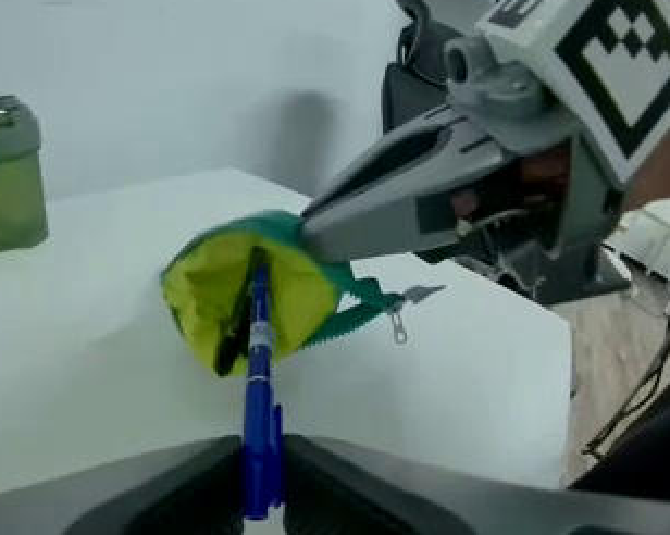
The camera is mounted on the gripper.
From where the picture was taken, the spot at column 370, row 379 is about 9.0 inches away.
The distance from the camera to the spot at column 390, row 259 comes out to 15.2 inches.
From the lens, the spot at column 27, row 277 is about 8.4 inches away.
The spot at column 457, row 114 appears at a camera distance of 6.4 inches.
